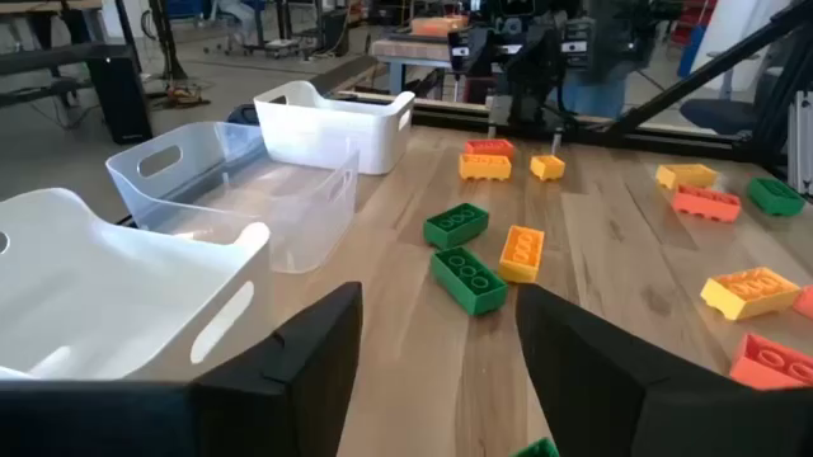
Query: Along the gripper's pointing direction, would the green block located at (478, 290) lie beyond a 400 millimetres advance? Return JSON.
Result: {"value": false}
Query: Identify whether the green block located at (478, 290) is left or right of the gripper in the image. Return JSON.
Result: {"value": "right"}
